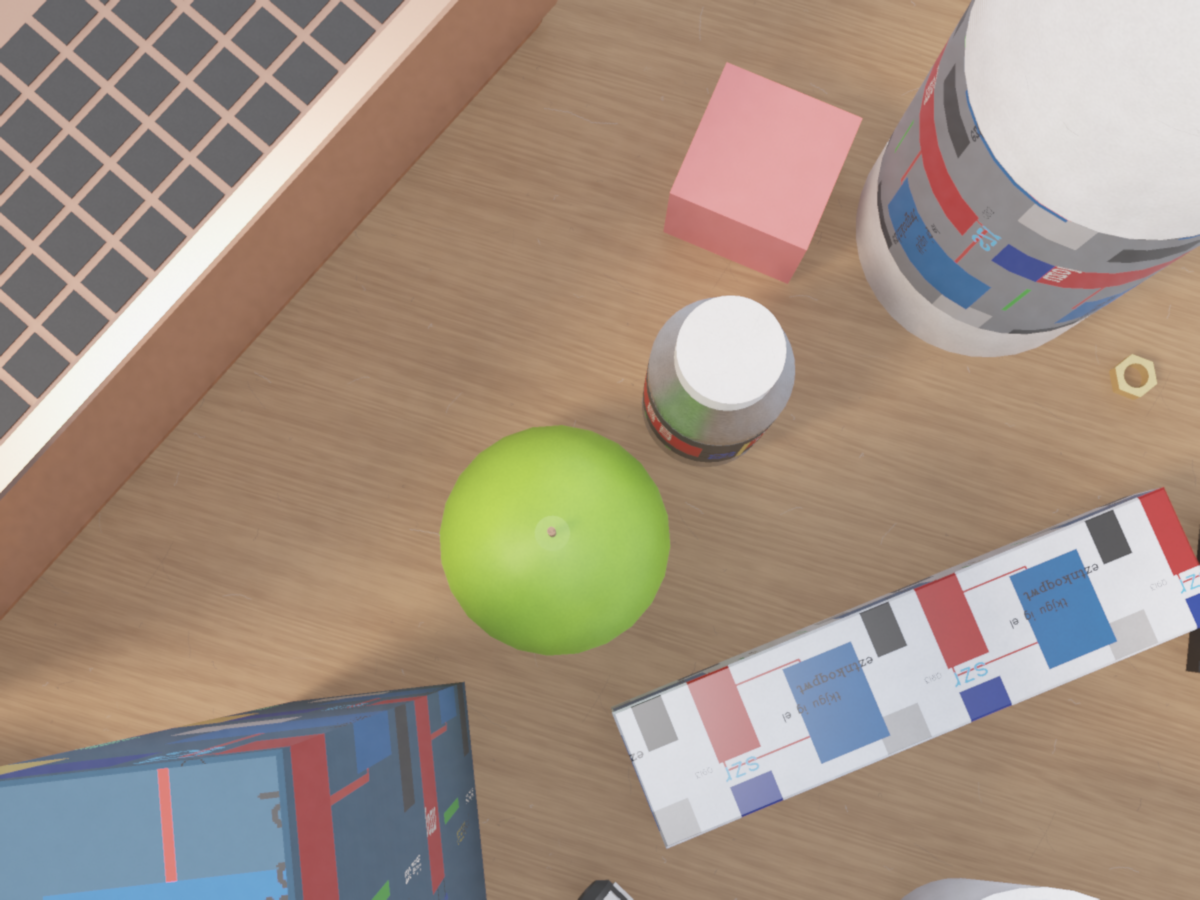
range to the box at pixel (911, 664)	18 in
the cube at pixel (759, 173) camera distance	19 in
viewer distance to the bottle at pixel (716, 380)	16 in
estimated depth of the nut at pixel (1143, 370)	20 in
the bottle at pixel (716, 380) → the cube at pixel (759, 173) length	4 in
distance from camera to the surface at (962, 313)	18 in
